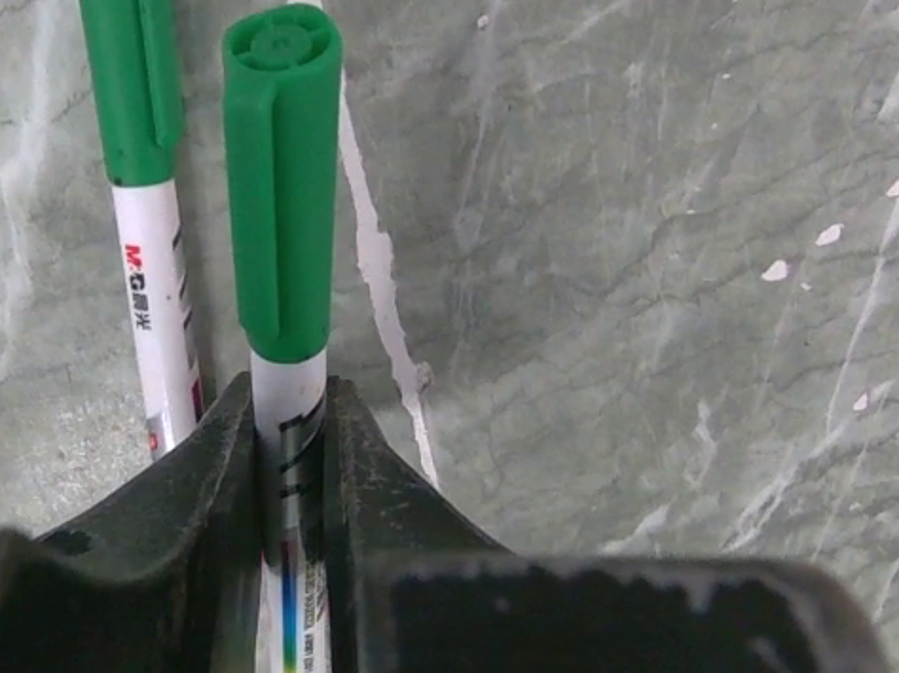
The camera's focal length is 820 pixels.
Find the true width of the green cap near (281, 44). No need to be exact. Tell me briefly.
=> Around 13 mm, I'd say.
Give me the longest visible dimension of the green cap near (281, 44). No need to be exact. Tell me briefly.
=> 48 mm.
